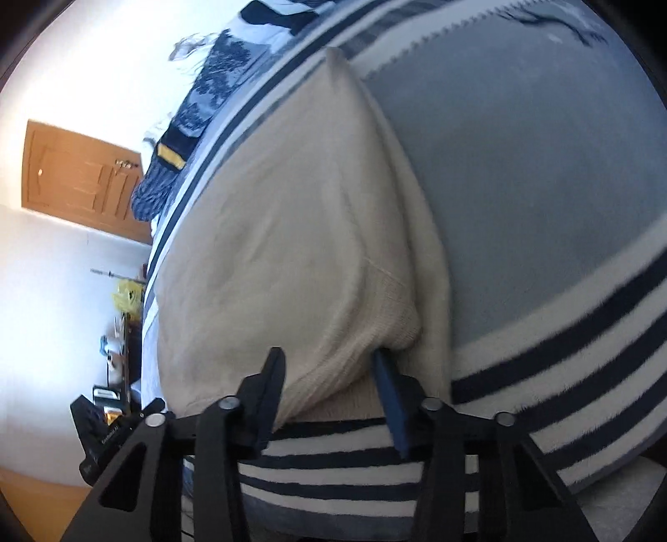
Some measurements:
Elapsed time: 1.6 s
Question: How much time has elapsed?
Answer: 1.6 s

Question: Tell which is farther away: the point at (x=126, y=354) or the point at (x=142, y=289).
Answer: The point at (x=142, y=289).

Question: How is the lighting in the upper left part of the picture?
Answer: Very bright, with the wall washed out.

Question: Are the camera and the point at (x=462, y=410) separated by more than 2.4 in?
Answer: Yes.

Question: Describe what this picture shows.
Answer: A black gripper is held over a folded beige cloth lying on a grey, navy and white striped cover, with a brown door and some clutter in the background.

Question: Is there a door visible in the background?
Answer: Yes, there is a brown door in the background.

